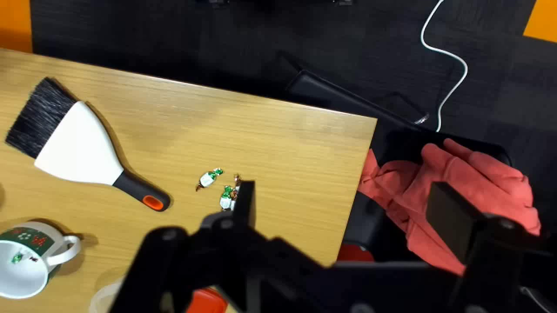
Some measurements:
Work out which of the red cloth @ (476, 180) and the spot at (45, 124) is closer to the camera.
The spot at (45, 124) is the nearer one.
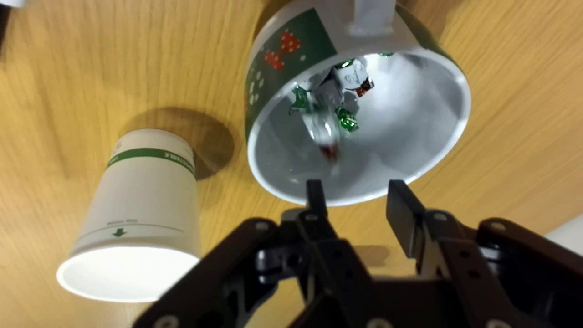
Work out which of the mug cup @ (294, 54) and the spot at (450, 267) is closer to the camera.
The spot at (450, 267) is the nearer one.
